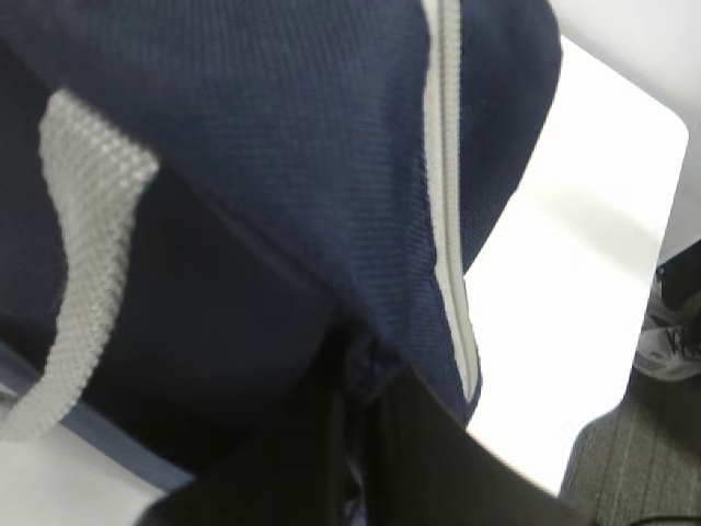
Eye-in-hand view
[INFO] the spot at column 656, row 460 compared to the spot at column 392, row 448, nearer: The spot at column 392, row 448.
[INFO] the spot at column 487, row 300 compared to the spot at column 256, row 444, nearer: The spot at column 256, row 444.
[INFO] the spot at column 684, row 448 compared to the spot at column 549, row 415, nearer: The spot at column 549, row 415.
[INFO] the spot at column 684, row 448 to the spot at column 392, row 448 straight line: 127.0 cm.
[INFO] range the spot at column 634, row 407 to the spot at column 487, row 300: 95.5 cm.
